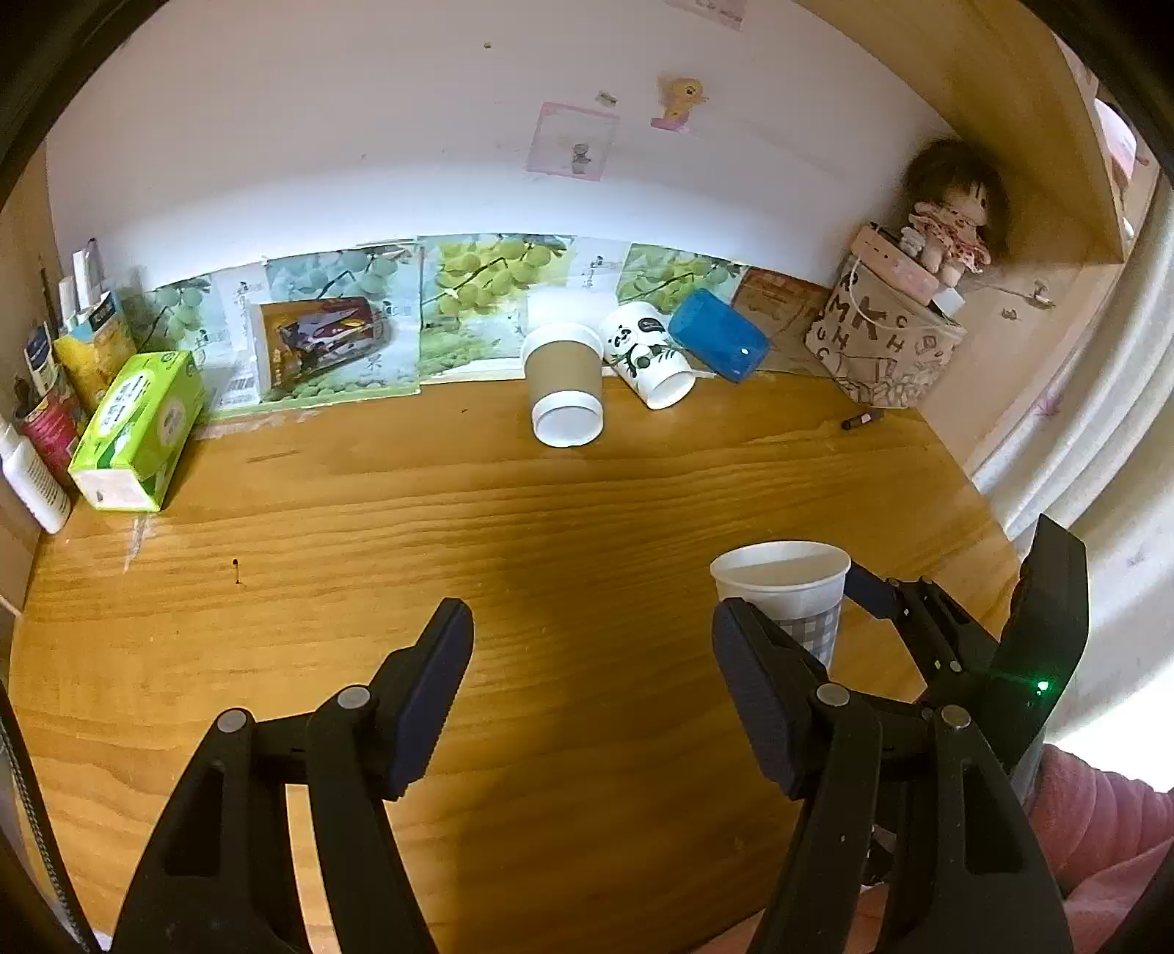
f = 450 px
The width of the panda-print cup is 5.8 cm.
The z-distance from the camera to the panda-print cup is 37.7 cm.
